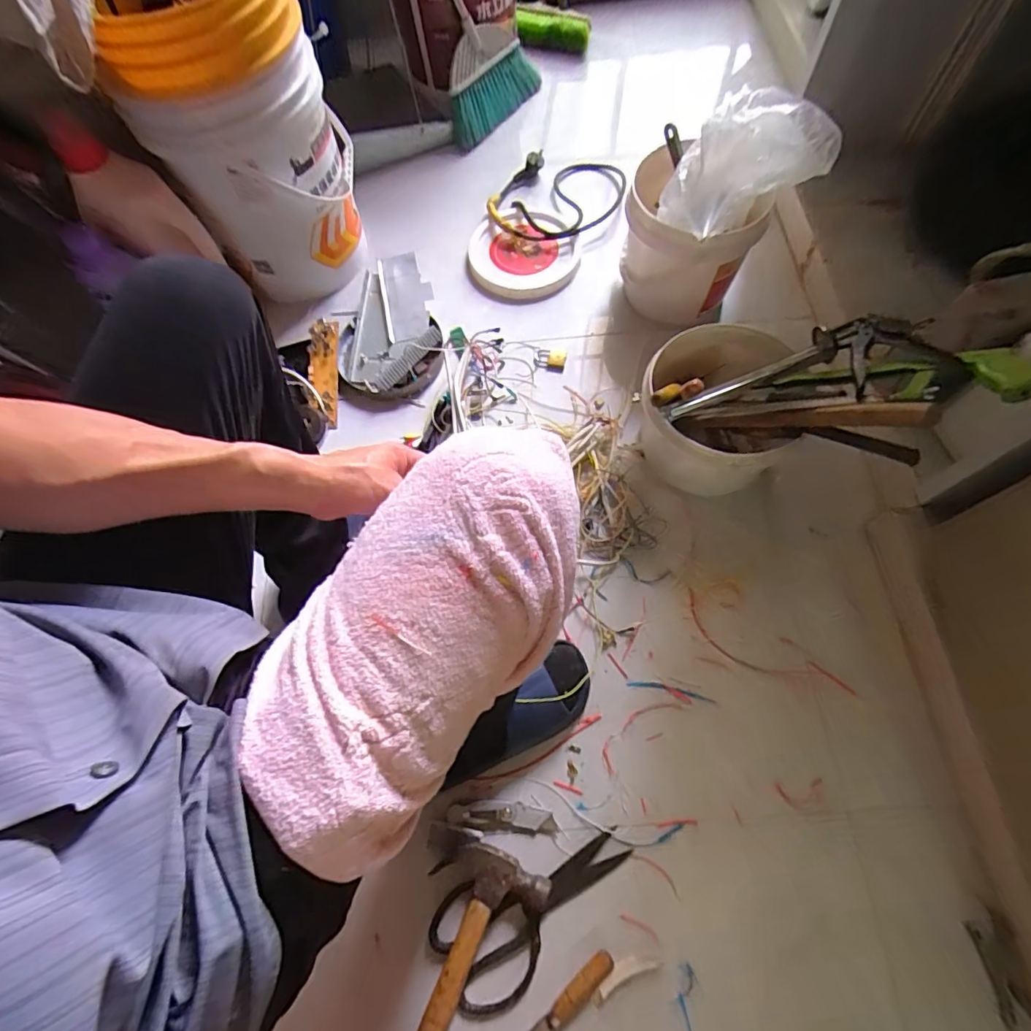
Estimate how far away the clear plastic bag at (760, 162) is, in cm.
78.7
